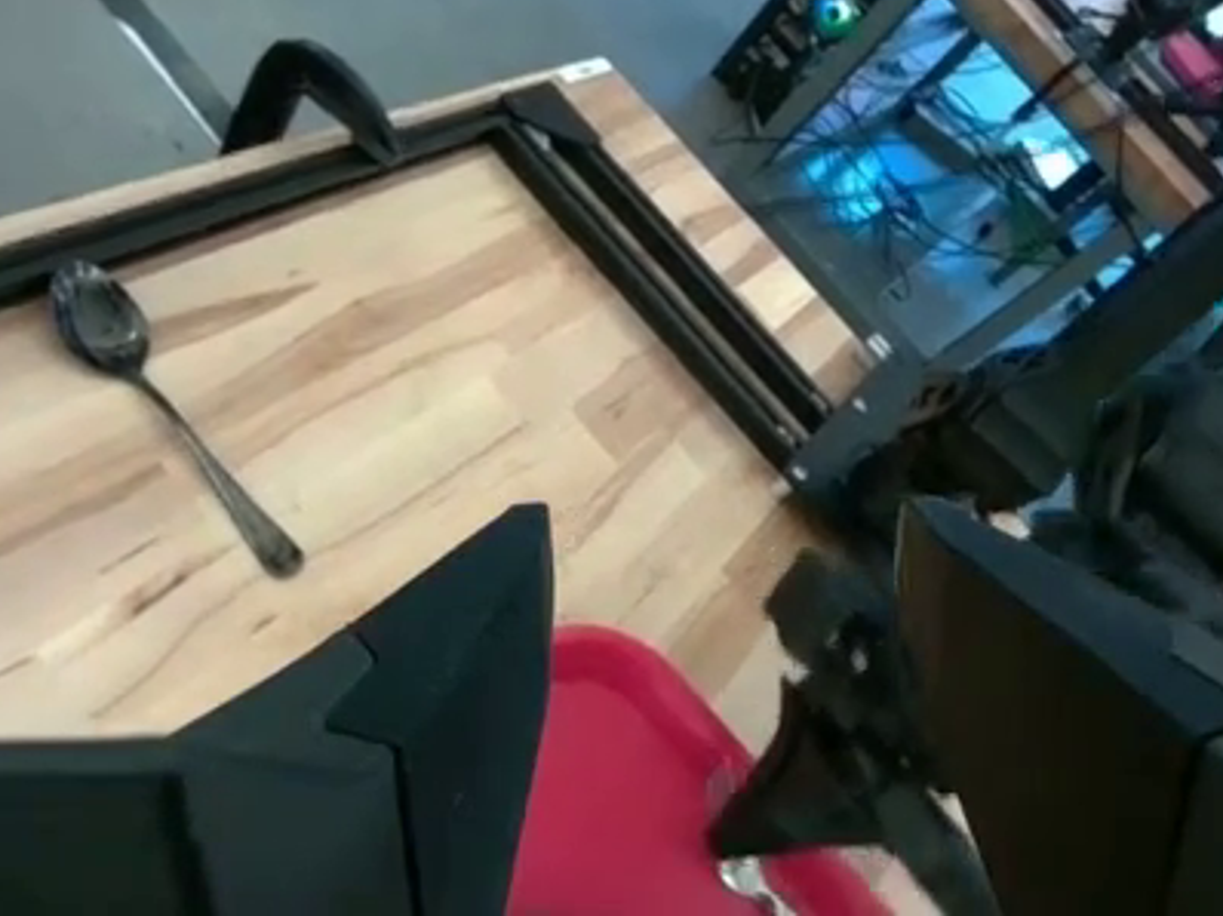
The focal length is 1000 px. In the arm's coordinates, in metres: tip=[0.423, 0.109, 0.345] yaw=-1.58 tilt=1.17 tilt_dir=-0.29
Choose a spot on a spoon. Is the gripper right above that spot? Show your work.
Spoon: at (102, 321)
Where the gripper would land: below the image
Offset right in the image ~ -0.086 m
Offset up in the image ~ 0.257 m
Image right, in the arm's axes = (cos(yaw), sin(yaw)) = (cos(-1.58), sin(-1.58)) = (-0.009, -1.000)
Image up, in the arm's axes = (-sin(yaw), cos(yaw)) = (1.000, -0.009)
Move = offset right * image right + offset up * image up = -0.086 * (-0.009, -1.000) + 0.257 * (1.000, -0.009) = (0.258, 0.084) m
Goal = tip + move = (0.423, 0.109) + (0.258, 0.084) = (0.681, 0.193) m
Length of the move = sqrt(0.258**2 + 0.084**2) = 0.271 m
Lined up (within 0.02 m)? 0.271 >= 0.02, so no
